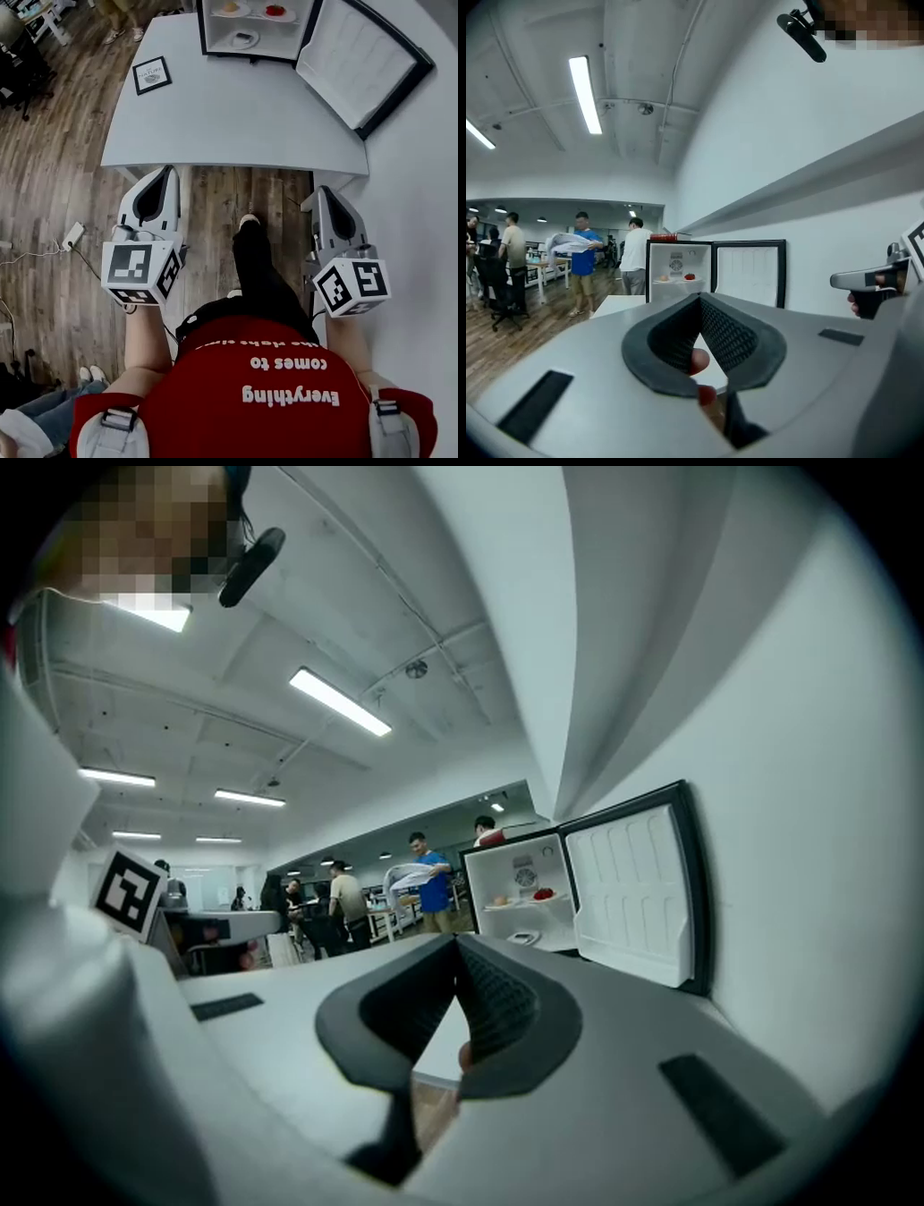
Input: Give the depth of pixel column 275, row 836 relative to the camera. Use m.
Output: ~4.79 meters.
Input: Tell me how far into the scene pixel column 315, row 760 sits, measured from the camera. Use m.
Output: ~3.26 meters.
Input: What's the range from the camera to the fridge at column 522, row 888? Use m.
Output: ~0.96 meters.
Input: How far away from the viewer does pixel column 292, row 700 sit? Use m.
Output: ~1.90 meters.
Input: When you look at this picture and think about how far things are from the camera, which would you say is nearer, pixel column 524, row 904 or pixel column 317, row 747?
Output: Pixel column 524, row 904.
Input: Q: distance between the fridge at column 522, row 888 and pixel column 446, row 763? Use m.
Output: ~2.75 meters.
Input: How far is pixel column 300, row 808 beyond pixel column 446, row 763 as seen from the camera? Use m.
Output: ~1.18 meters.
Input: what is distance between pixel column 292, row 700 and pixel column 315, row 760
Use m.
Output: ~1.50 meters.
